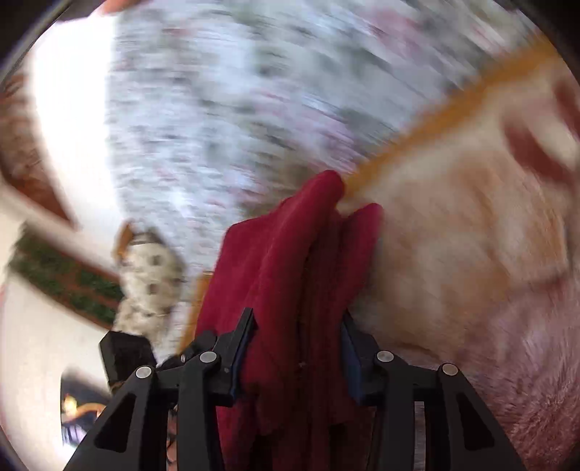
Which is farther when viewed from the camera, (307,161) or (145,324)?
(145,324)

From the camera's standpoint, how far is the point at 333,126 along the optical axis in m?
0.213

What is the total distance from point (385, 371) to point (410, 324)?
0.144 feet

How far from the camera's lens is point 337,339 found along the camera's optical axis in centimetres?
9.9

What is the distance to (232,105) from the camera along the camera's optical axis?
0.246 m

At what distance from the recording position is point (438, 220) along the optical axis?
107mm

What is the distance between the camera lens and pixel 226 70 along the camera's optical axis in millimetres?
211

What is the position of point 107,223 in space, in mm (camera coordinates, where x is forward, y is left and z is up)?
(1303, 1443, 260)

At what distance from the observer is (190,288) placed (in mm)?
698

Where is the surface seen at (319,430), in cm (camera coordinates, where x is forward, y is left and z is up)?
(8.3, -1.4, -8.3)

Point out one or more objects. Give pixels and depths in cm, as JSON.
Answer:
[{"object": "red garment", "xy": [290, 261], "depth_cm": 10.0}]

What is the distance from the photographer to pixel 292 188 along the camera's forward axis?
30.8 cm

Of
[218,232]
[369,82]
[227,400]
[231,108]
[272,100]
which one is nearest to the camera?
[227,400]

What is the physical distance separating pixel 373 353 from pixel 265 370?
0.147 ft

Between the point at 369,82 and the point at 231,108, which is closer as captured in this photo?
the point at 369,82

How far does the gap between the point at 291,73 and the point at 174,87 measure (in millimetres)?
227

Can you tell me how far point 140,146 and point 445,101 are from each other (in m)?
0.571

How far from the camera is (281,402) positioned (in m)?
0.083
